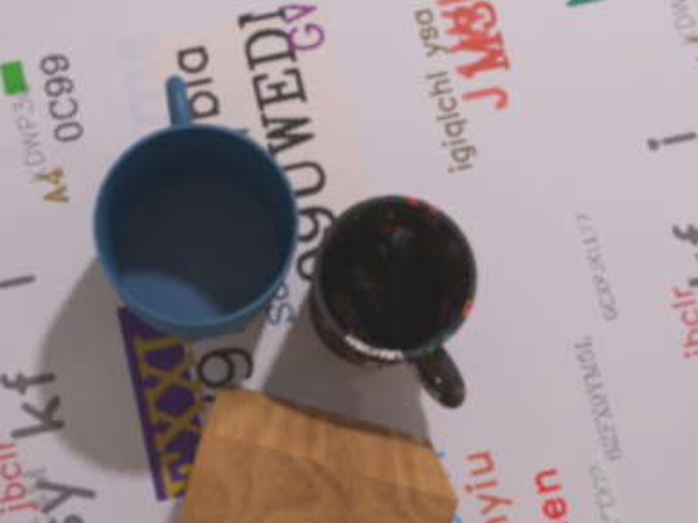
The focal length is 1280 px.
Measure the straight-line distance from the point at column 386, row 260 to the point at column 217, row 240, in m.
0.09m
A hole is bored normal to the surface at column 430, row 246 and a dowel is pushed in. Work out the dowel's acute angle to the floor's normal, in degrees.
87 degrees
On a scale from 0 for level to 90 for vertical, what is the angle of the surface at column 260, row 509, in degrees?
15 degrees
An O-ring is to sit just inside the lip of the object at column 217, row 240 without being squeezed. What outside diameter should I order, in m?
0.09m
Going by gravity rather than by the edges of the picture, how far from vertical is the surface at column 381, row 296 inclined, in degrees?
90 degrees
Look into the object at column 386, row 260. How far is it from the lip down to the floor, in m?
0.08m
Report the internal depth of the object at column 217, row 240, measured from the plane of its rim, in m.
0.08m
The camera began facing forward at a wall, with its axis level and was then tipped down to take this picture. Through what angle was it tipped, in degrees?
78 degrees
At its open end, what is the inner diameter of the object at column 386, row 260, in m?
0.07m
